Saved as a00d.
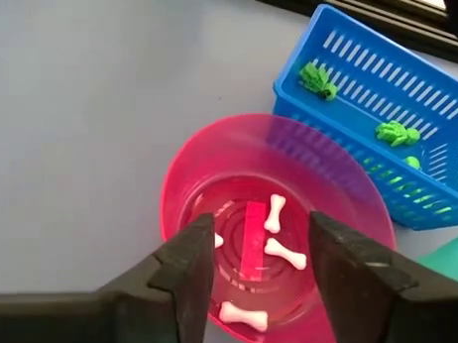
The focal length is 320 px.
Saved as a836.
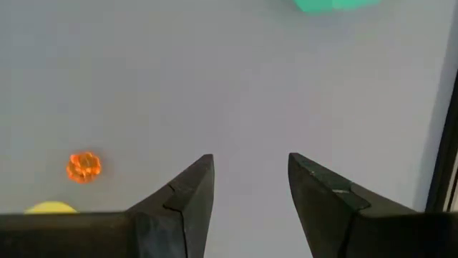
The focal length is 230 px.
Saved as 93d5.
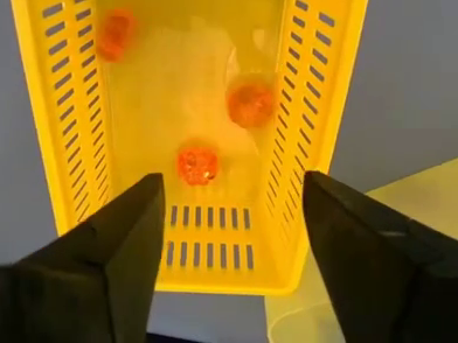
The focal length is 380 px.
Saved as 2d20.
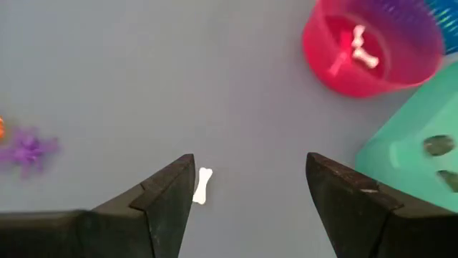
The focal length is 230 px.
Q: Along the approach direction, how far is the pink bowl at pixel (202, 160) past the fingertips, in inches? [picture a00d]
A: 2.9 inches
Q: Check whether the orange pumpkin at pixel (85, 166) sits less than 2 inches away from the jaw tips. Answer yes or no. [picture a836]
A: no
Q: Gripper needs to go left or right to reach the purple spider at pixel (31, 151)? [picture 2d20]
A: left
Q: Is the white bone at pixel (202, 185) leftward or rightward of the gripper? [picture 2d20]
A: left
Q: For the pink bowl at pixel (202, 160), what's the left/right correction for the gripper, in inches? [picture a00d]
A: 1.0 inches left
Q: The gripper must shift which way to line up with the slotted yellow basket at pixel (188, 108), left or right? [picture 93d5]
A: left
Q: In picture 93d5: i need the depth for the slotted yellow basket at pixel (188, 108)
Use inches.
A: 7.9 inches
